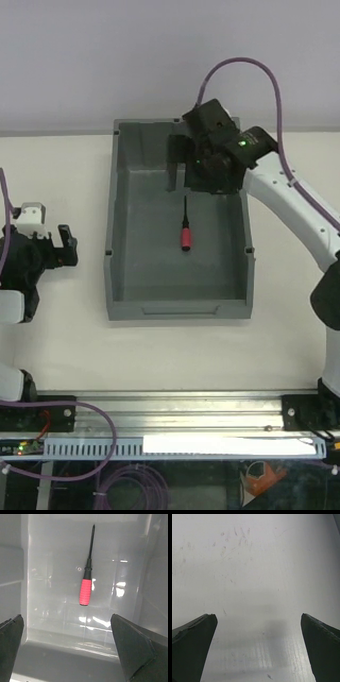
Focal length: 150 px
Question: Left/right offset of the screwdriver at 86,589 with respect to the end effector?
Answer: 1.5 in right

